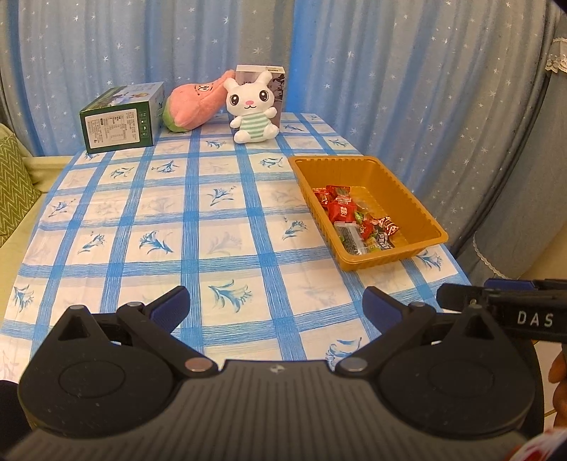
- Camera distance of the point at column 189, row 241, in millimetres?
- around 411 millimetres
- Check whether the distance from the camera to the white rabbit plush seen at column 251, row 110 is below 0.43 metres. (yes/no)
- no
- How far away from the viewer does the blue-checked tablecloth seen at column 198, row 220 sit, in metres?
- around 0.449 metres
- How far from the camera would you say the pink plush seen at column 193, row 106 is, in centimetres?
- around 64.2 centimetres
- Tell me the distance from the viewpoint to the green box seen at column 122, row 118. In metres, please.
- around 0.554 metres
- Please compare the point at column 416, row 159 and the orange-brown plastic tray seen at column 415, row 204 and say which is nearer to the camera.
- the orange-brown plastic tray seen at column 415, row 204
